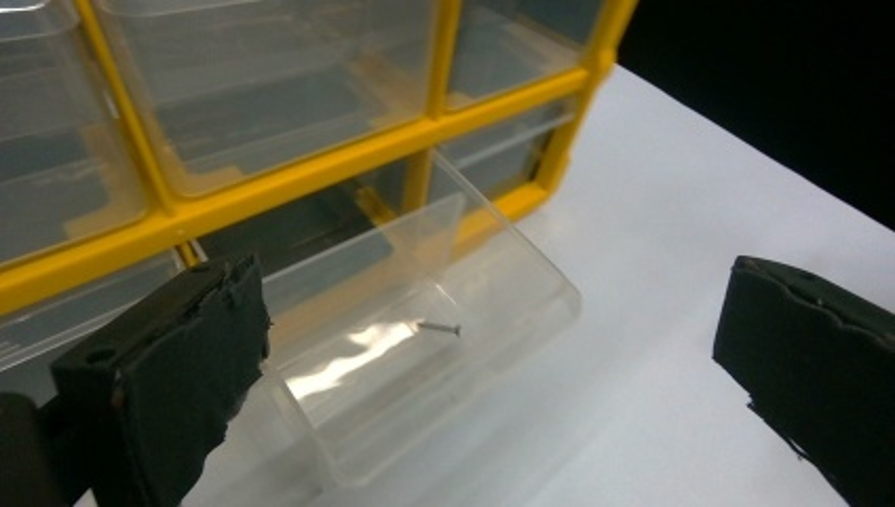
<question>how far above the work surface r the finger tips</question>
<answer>The drop is 158 mm.</answer>
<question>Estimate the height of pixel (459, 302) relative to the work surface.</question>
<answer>It's 0 mm up.</answer>
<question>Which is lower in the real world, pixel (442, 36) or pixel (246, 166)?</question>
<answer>Pixel (246, 166) is lower.</answer>
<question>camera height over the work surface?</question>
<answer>It's 248 mm up.</answer>
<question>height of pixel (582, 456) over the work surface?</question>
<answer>It's 0 mm up.</answer>
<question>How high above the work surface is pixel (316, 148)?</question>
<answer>It's 124 mm up.</answer>
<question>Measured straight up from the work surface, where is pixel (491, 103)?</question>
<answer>Its height is 117 mm.</answer>
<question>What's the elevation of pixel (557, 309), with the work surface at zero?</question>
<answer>It's 102 mm up.</answer>
